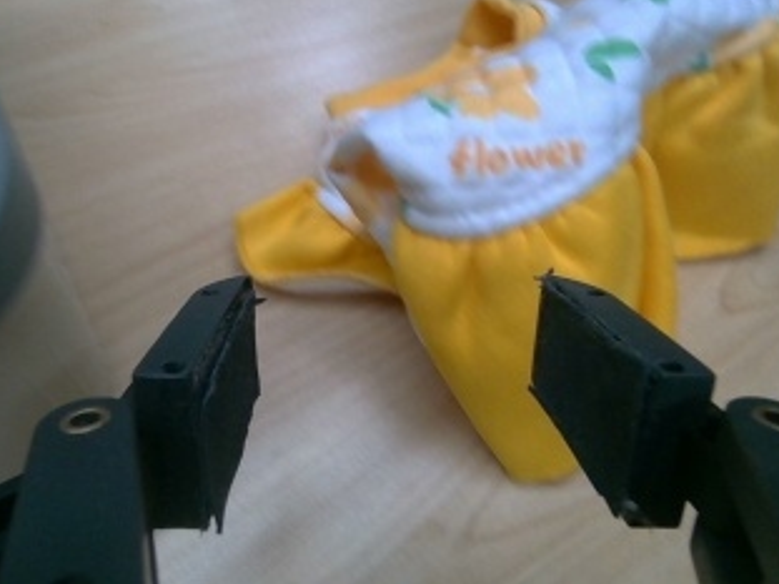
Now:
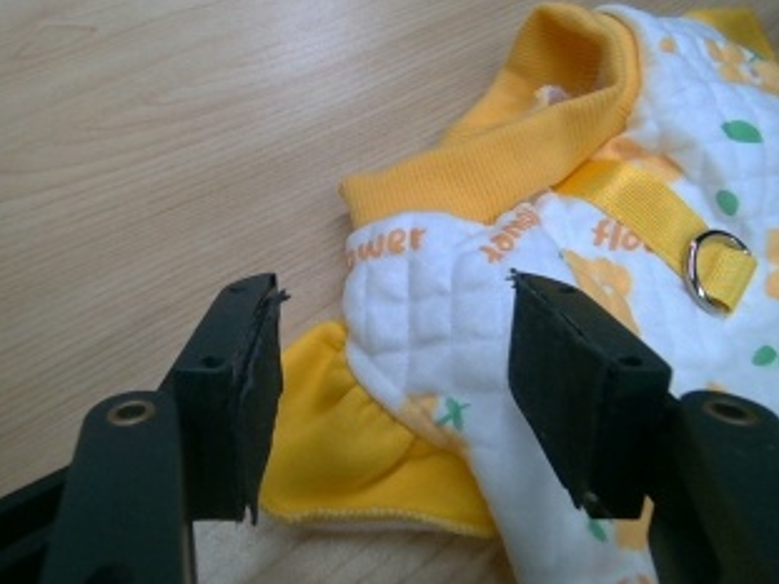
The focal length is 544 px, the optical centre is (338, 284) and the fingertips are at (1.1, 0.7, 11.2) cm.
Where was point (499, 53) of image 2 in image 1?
[456, 33]
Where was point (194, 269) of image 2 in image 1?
[230, 158]
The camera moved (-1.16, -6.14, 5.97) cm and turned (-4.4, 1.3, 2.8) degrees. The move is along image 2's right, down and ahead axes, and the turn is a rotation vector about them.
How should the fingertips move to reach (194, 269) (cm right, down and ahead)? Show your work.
In image 1: (230, 158)
Lens distortion: small
Corrected for the turn = (230, 158) rotated by (4.4, -1.3, -2.8) degrees = (207, 118)
Parallax in y = 118 - 269 = -151 px
Pixels from centre = 118 - 284 = -166 px
Depth = (focal length * move down - pixels from centre * move ahead) / parallax = (544 * (-6.14) - (-166) * 5.97) / (-151) = (-3340.16 - (-991.02)) / (-151) = -2349.14 / (-151) = 15.6 cm
Right of the camera = (x - centre x) * depth / focal length = (194 - 338) * 15.6 / 544 = -4.1 cm
Down from the camera = (y - centre y) * depth / focal length = (269 - 284) * 15.6 / 544 = -0.4 cm
Offset = (right, down, depth) - fingertips = (-4.1, -0.4, 15.6) - (1.1, 0.7, 11.2) = (-5.2, -1.1, 4.4) cm
Between the fingers? no
